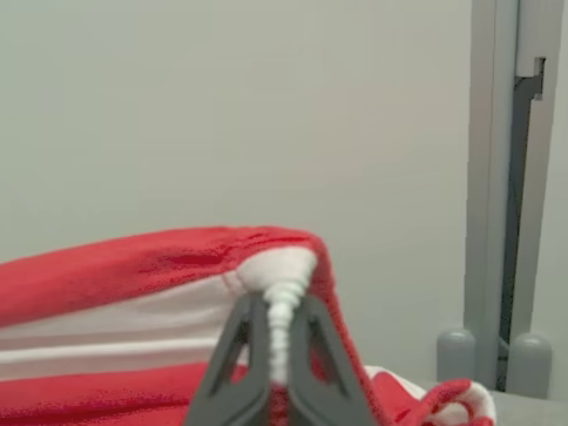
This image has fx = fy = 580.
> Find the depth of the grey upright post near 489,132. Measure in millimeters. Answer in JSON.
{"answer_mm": 508}
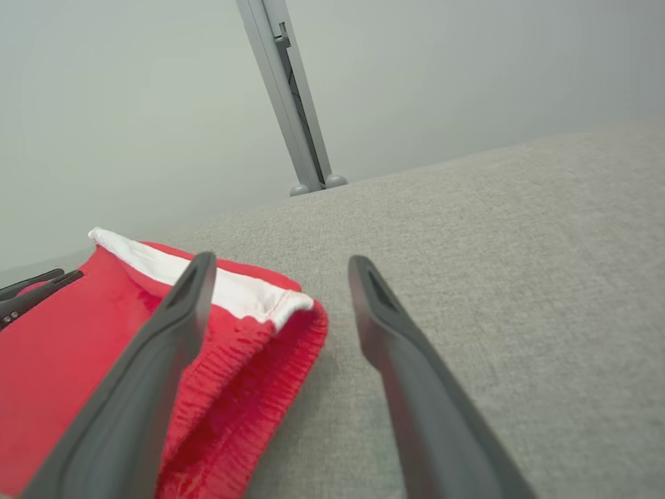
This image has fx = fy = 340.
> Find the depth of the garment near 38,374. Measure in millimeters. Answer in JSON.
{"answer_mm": 188}
